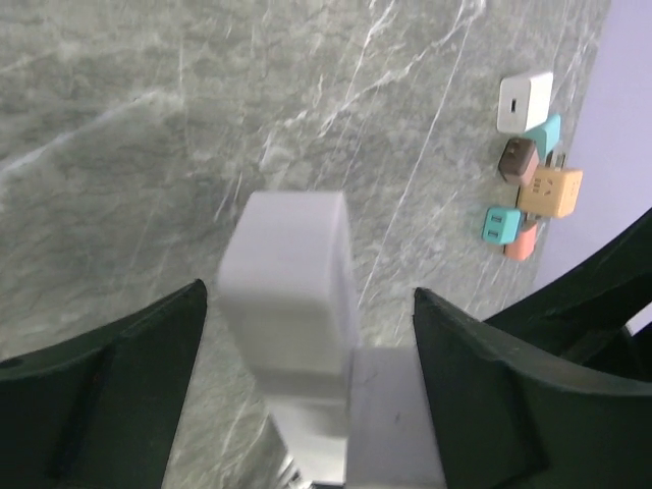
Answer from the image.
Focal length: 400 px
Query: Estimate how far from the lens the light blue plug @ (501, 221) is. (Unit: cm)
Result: Around 45.5 centimetres.
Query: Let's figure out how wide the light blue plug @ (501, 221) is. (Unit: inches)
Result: Close to 1.6 inches.
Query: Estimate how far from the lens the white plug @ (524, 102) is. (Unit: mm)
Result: Estimated at 394 millimetres.
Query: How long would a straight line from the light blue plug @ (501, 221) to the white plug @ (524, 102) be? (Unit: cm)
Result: 13.0 centimetres or so.
